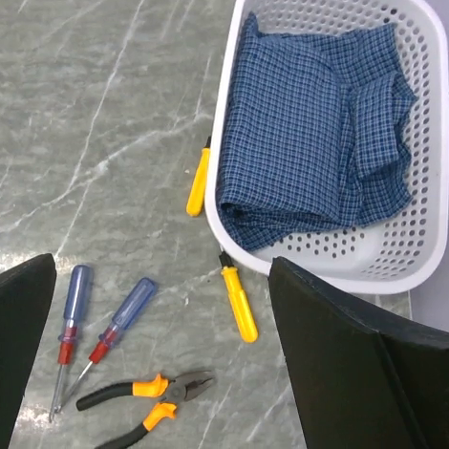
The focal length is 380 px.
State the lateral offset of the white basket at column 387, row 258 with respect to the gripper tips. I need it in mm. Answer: Right by 240 millimetres.
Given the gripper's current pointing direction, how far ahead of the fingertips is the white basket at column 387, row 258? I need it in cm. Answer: 15 centimetres.
